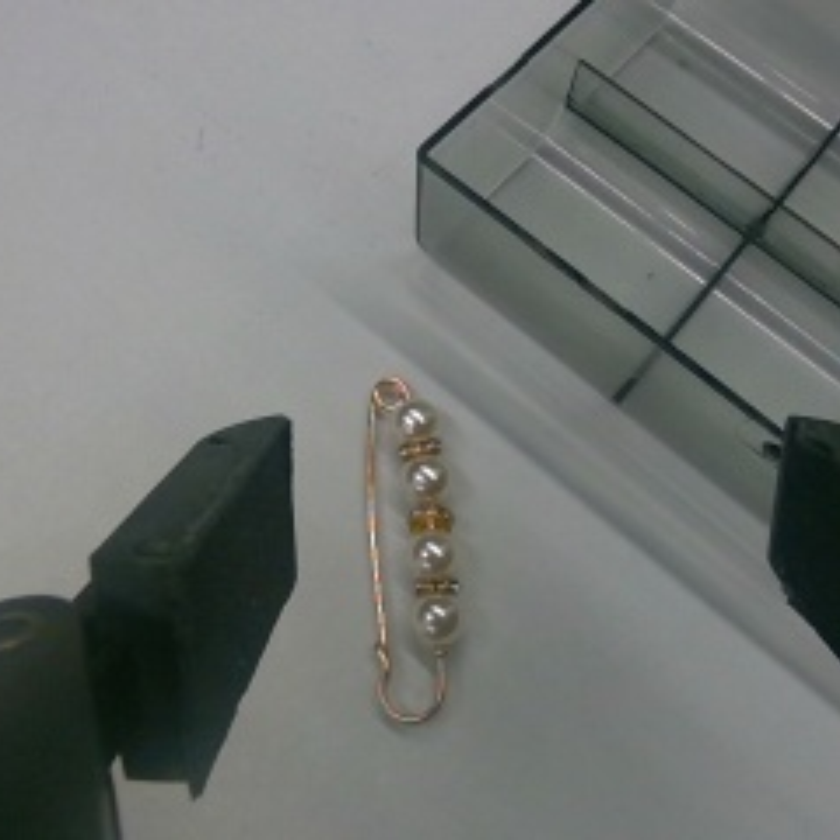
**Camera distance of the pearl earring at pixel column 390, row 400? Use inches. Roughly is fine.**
7 in

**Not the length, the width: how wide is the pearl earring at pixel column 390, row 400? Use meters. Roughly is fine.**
0.02 m

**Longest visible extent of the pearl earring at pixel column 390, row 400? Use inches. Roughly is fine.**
3 in

